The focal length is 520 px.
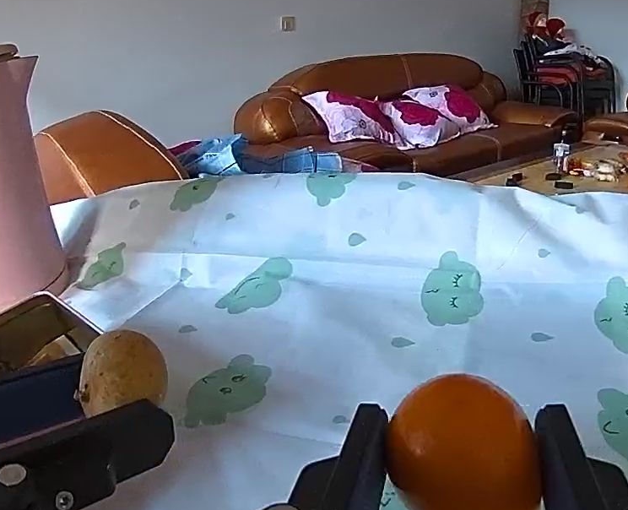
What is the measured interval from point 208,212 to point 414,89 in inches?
111.53

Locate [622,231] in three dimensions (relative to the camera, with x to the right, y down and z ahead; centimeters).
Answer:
(21.5, -1.9, 31.9)

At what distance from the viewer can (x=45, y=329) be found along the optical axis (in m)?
0.339

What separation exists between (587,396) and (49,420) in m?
0.241

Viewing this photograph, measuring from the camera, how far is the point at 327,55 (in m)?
3.087

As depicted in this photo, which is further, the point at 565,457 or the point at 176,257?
the point at 176,257

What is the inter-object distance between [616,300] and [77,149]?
142.8cm

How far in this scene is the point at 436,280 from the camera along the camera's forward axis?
36.2cm

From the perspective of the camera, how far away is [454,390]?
0.107 m

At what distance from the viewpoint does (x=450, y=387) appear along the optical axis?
108 mm

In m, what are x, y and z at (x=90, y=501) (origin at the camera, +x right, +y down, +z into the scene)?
(-0.055, 0.054, 0.102)

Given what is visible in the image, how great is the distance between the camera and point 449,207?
0.380 m

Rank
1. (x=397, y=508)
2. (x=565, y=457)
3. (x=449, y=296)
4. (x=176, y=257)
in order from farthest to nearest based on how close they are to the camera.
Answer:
1. (x=176, y=257)
2. (x=449, y=296)
3. (x=397, y=508)
4. (x=565, y=457)

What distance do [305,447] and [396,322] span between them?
0.121 m

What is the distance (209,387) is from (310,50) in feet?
9.889

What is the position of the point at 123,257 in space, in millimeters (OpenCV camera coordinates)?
(-181, 1, 465)

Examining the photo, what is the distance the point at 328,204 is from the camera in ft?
1.378

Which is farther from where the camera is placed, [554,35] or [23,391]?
[554,35]

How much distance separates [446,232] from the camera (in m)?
0.373

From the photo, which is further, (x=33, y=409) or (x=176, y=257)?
(x=176, y=257)

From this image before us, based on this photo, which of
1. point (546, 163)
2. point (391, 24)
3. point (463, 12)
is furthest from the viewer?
point (463, 12)

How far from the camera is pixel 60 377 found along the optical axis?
0.446 feet

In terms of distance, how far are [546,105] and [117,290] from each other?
3895 millimetres
